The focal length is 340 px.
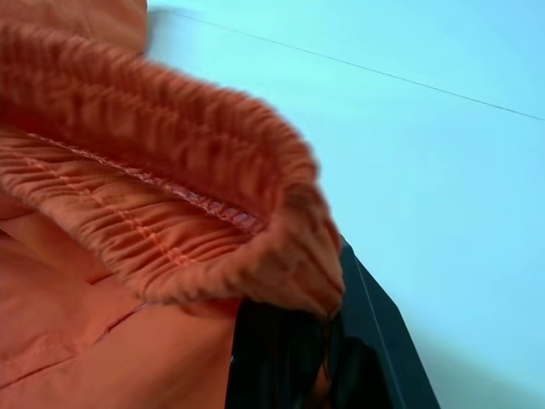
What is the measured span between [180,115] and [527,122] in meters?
0.25

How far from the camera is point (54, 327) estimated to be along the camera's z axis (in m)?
0.13

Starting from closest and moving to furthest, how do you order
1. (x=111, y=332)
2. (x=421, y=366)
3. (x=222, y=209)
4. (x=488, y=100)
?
(x=421, y=366), (x=222, y=209), (x=111, y=332), (x=488, y=100)

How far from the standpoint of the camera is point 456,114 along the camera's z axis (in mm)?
228

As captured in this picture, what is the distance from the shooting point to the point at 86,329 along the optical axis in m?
0.13

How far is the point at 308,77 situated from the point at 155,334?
0.713ft

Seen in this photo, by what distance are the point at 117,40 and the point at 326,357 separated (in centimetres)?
27.2

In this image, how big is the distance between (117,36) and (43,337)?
220mm

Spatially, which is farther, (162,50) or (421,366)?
(162,50)

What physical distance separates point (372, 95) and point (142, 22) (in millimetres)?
205

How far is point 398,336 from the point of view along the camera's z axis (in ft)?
0.20

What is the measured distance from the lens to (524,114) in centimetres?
22.9

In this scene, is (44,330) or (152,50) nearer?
(44,330)

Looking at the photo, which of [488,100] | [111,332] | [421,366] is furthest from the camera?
[488,100]

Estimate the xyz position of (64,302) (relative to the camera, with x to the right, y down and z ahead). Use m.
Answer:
(-0.083, 0.039, 0.134)

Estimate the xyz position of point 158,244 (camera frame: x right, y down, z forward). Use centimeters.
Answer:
(-2.3, 0.8, 7.1)

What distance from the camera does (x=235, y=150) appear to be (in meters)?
0.07

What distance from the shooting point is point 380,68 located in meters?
0.26

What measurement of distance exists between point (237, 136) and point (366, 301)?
41mm

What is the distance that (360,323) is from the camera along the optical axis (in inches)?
2.43

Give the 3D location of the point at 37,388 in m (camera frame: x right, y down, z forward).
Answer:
(-0.080, 0.064, 0.114)

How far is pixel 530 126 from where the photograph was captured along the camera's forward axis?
0.22 metres

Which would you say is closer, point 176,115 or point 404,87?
point 176,115
